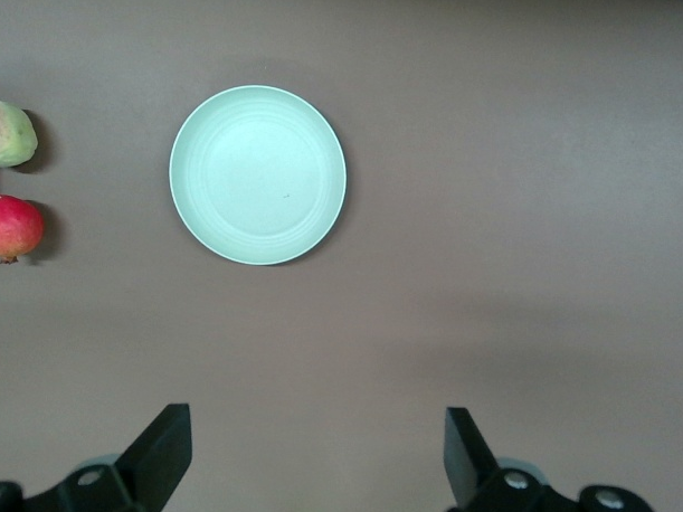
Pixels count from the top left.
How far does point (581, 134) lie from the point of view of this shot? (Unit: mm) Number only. 552
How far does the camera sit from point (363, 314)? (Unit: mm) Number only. 592
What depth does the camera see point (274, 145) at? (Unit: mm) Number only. 564
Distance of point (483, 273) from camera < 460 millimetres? no
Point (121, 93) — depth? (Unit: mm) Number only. 565
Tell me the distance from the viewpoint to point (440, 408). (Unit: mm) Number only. 606
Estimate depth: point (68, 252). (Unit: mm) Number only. 597
